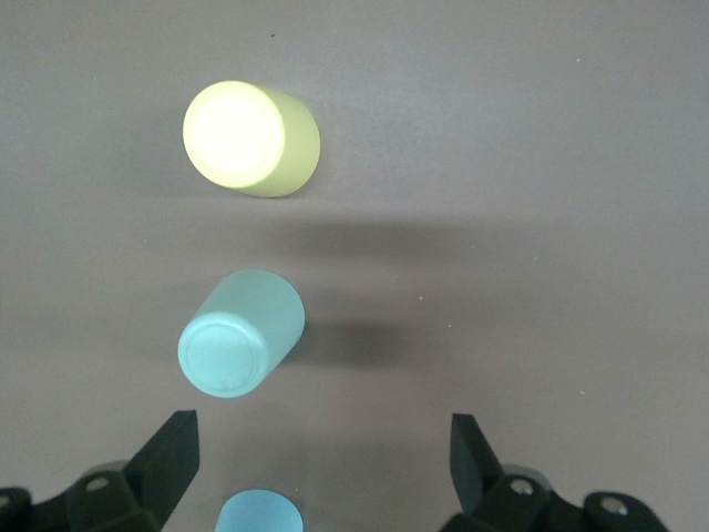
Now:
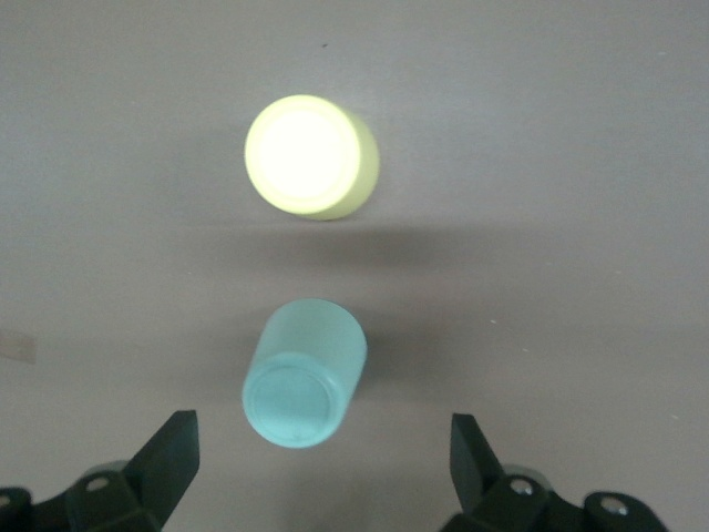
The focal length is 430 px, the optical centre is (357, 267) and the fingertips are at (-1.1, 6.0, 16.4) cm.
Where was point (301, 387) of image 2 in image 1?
[229, 343]
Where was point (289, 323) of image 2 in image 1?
[231, 289]
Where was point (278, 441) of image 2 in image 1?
[205, 389]
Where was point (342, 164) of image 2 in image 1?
[268, 145]
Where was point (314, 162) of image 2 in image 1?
[242, 142]
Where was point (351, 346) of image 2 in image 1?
[288, 315]
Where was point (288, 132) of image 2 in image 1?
[220, 114]
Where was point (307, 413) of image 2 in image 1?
[233, 367]
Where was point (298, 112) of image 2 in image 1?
[228, 96]
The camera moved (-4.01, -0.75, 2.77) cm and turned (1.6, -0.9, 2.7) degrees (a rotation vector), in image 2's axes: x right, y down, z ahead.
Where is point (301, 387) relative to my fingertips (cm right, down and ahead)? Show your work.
Same point in image 1: (229, 343)
Lens distortion: small
With the camera's turn undone = (229, 343) rotated by (-1.6, 0.9, -2.7) degrees = (240, 361)
Disparity in x = 240 - 301 = -61 px
Pixels from centre = 240 - 357 = -117 px
Depth = (focal length * move right - pixels from centre * move ahead) / disparity = (430 * (-4.01) - (-117) * 2.77) / (-61) = (-1724.3 - (-324.09)) / (-61) = -1400.21 / (-61) = 23.0 cm
Right of the camera = (x - centre x) * depth / focal length = (301 - 357) * 23.0 / 430 = -3.0 cm
Down from the camera = (y - centre y) * depth / focal length = (387 - 267) * 23.0 / 430 = 6.4 cm
Offset = (right, down, depth) - fingertips = (-3.0, 6.4, 23.0) - (-1.1, 6.0, 16.4) = (-1.9, 0.4, 6.6) cm
Is that point where the fingertips would close? no
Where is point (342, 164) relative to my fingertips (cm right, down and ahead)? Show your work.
Same point in image 1: (268, 145)
Lens distortion: small
With the camera's turn undone = (268, 145) rotated by (-1.6, 0.9, -2.7) degrees = (270, 162)
Disparity in x = 270 - 342 = -72 px
Pixels from centre = 270 - 357 = -87 px
Depth = (focal length * move right - pixels from centre * move ahead) / disparity = (430 * (-4.01) - (-87) * 2.77) / (-72) = (-1724.3 - (-240.99)) / (-72) = -1483.31 / (-72) = 20.6 cm
Right of the camera = (x - centre x) * depth / focal length = (342 - 357) * 20.6 / 430 = -0.7 cm
Down from the camera = (y - centre y) * depth / focal length = (164 - 267) * 20.6 / 430 = -4.9 cm
Offset = (right, down, depth) - fingertips = (-0.7, -4.9, 20.6) - (-1.1, 6.0, 16.4) = (0.4, -10.9, 4.2) cm
Is that point where the fingertips would close? no
